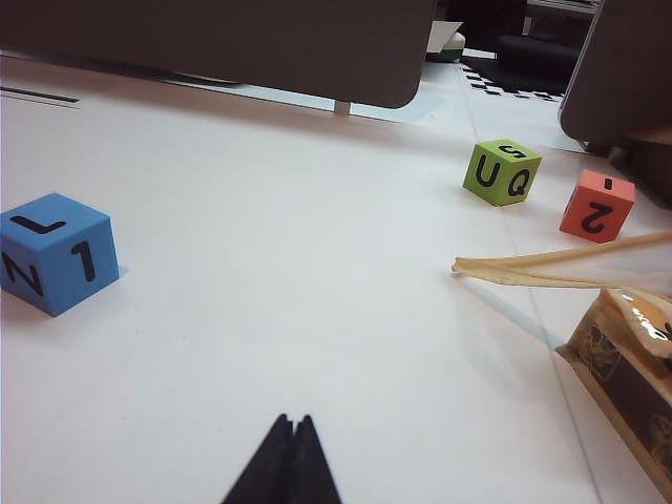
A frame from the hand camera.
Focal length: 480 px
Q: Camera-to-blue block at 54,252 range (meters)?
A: About 0.279 m from the camera.
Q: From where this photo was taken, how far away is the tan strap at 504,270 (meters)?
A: It's roughly 0.390 m from the lens.
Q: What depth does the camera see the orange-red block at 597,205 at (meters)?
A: About 0.461 m.
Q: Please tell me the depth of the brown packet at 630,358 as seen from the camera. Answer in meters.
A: It's 0.272 m away.
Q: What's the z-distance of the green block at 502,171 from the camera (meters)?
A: It's 0.495 m away.
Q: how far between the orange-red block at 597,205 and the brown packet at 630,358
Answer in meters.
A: ~0.231 m
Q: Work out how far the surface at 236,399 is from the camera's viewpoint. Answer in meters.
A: It's roughly 0.264 m from the lens.
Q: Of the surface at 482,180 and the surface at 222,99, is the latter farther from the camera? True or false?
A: true
